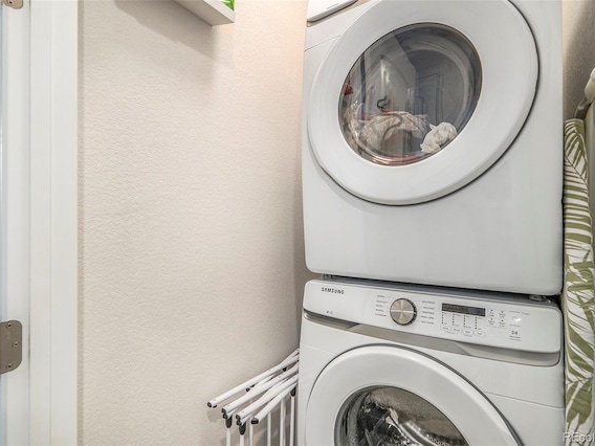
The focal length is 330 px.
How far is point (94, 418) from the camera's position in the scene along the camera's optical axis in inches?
28.6

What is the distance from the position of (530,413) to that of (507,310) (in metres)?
0.20

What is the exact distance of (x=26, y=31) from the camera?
67cm

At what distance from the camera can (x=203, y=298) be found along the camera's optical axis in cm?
97

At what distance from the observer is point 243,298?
1.10 meters

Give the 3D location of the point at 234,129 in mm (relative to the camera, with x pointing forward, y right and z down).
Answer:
(1060, -202, -299)

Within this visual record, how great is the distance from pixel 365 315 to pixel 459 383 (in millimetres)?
258

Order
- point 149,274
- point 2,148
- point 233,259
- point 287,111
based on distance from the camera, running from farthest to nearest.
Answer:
1. point 287,111
2. point 233,259
3. point 149,274
4. point 2,148

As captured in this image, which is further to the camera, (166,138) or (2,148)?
(166,138)

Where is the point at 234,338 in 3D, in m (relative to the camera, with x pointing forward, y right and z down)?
(1.07, -0.20, 0.37)

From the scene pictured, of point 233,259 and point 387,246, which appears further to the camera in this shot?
point 233,259

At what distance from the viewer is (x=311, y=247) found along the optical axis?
103cm

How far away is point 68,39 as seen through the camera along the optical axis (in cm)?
66

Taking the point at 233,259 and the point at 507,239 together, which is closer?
the point at 507,239

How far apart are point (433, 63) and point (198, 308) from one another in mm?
934

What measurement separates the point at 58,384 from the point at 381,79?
108 cm

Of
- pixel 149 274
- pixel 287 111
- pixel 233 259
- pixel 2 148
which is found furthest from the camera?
pixel 287 111

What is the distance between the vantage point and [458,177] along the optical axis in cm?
78

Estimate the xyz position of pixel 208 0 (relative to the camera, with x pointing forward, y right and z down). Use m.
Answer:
(0.85, -0.23, -0.57)

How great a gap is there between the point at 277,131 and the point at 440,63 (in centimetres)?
58

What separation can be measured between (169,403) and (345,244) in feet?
2.08

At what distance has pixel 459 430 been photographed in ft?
2.44

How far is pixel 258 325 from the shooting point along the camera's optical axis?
116 cm
